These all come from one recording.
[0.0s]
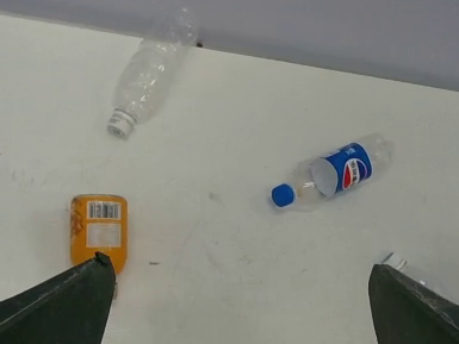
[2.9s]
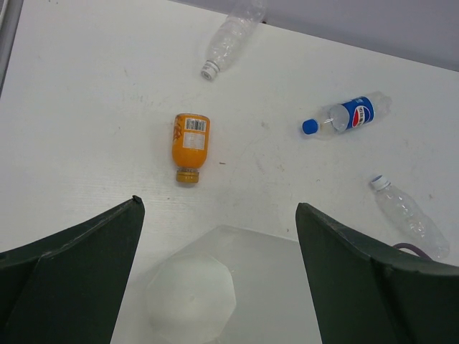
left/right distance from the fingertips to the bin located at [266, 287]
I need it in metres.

Right 0.073 meters

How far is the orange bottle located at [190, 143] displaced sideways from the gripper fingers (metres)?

Left 0.062 meters

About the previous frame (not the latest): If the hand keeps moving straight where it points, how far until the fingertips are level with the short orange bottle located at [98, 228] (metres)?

About 0.231 meters

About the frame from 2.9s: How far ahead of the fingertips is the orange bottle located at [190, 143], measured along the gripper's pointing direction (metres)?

About 0.260 meters

